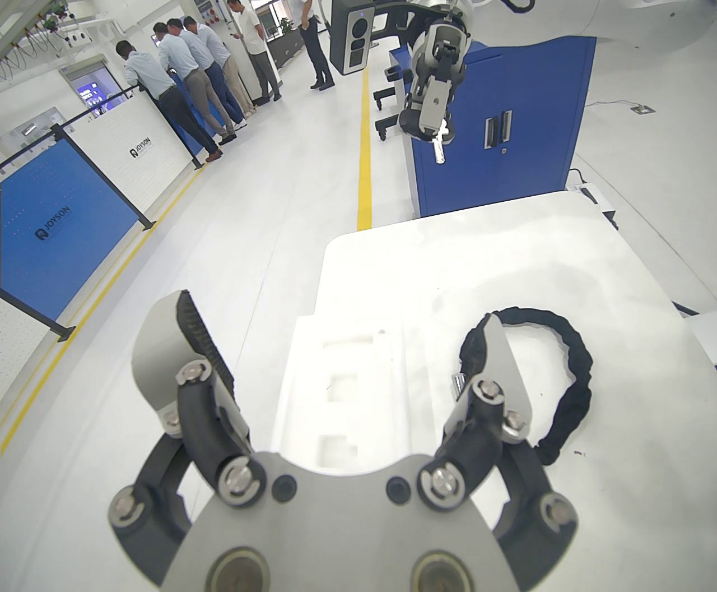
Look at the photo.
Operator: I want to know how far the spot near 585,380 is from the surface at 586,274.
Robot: 0.21 m
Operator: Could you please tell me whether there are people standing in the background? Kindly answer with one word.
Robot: Yes
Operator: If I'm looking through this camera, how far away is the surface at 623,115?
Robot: 1.64 m
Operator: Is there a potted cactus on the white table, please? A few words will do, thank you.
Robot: No, there isn't one.
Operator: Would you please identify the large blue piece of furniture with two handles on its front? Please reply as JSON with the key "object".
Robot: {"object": "cabinet"}
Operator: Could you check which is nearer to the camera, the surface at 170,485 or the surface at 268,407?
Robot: the surface at 170,485
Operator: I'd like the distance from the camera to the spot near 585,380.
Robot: 0.33 m
